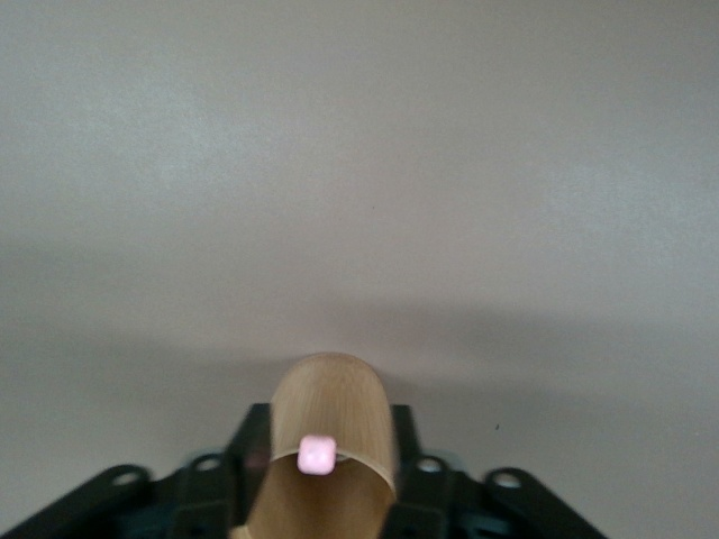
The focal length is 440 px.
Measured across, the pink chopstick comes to 14 mm.
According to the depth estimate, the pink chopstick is 156 mm from the camera.
